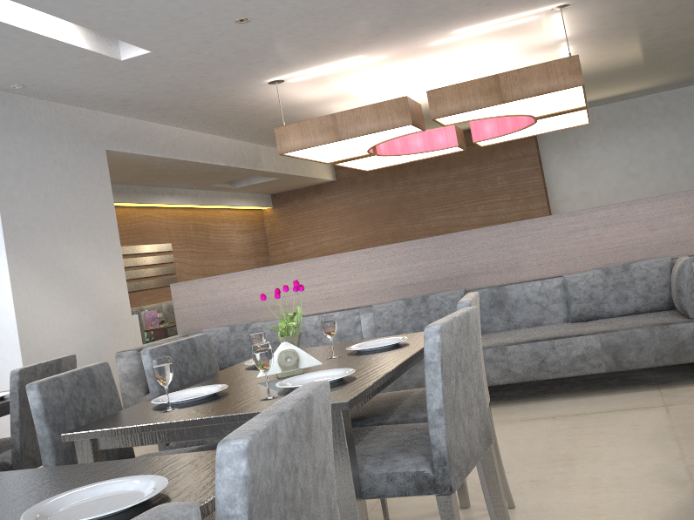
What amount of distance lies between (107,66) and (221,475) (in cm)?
470

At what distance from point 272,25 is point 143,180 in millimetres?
3881

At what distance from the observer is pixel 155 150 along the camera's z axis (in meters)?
6.94

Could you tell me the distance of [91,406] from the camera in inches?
91.5

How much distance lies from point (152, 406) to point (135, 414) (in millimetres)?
95

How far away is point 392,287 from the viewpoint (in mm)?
5292

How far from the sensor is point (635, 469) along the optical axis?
2885 mm

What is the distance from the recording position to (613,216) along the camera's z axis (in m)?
4.81

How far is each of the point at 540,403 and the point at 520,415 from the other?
234mm

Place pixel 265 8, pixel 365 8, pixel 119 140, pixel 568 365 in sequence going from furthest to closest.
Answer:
pixel 119 140 → pixel 365 8 → pixel 265 8 → pixel 568 365

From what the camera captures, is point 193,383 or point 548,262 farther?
point 548,262

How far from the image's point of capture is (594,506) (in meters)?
2.60

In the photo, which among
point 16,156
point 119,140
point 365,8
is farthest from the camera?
point 119,140

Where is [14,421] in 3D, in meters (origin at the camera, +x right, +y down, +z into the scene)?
(-1.22, 0.59, 2.87)

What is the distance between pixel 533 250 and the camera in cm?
498

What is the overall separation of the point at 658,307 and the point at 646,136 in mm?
6898

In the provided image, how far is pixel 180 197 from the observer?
30.8 feet

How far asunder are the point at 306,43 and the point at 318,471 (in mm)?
4564

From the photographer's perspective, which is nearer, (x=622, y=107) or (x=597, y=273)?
(x=597, y=273)

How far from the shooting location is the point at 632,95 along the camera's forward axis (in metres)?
10.3

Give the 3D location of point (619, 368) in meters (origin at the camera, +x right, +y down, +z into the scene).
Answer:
(1.43, 0.57, 4.08)

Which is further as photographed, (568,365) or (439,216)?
(439,216)

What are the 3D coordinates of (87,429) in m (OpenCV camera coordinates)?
(-0.65, 0.43, 1.97)
